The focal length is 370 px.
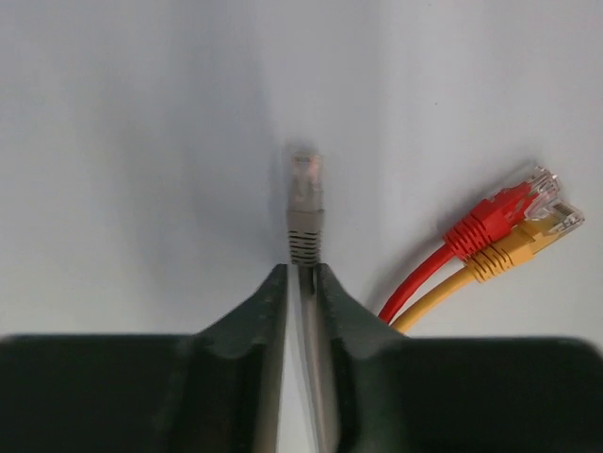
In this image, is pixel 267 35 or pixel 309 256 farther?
pixel 309 256

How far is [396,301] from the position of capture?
14.8cm

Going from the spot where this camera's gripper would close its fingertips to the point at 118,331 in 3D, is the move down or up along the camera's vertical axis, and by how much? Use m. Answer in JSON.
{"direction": "down", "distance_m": 0.029}

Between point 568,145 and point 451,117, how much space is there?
0.044 metres

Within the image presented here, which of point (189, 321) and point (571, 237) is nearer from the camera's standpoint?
point (571, 237)

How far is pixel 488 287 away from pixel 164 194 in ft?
0.447

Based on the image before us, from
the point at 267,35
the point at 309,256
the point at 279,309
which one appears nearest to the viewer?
the point at 279,309

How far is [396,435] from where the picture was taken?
0.034 meters

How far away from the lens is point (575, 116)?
0.127 meters

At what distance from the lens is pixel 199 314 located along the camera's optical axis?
16.2cm

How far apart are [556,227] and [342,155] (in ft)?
0.267

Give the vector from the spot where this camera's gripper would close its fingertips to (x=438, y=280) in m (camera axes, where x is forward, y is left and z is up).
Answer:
(0.001, -0.057, -0.003)

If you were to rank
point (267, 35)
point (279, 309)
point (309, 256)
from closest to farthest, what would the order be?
point (279, 309)
point (267, 35)
point (309, 256)

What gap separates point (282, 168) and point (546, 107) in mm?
95

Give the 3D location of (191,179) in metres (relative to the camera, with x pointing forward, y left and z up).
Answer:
(0.142, 0.044, 0.019)

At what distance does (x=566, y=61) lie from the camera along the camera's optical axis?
0.397ft

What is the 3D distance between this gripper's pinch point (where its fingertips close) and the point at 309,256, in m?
0.010

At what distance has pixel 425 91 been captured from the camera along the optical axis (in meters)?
0.126

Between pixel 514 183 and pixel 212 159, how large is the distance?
0.113 meters

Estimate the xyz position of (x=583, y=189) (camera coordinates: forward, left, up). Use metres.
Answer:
(0.135, -0.103, 0.015)

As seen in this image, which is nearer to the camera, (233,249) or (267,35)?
(267,35)

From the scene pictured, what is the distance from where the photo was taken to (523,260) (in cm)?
13.3

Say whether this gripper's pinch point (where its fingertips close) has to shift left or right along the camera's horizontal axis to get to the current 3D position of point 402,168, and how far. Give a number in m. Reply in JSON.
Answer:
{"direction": "right", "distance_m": 0.038}

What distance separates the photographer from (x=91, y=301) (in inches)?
6.43

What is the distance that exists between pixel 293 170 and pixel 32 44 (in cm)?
10.1

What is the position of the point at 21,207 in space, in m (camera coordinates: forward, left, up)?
(0.150, 0.116, 0.009)

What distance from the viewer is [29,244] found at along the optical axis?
0.510ft
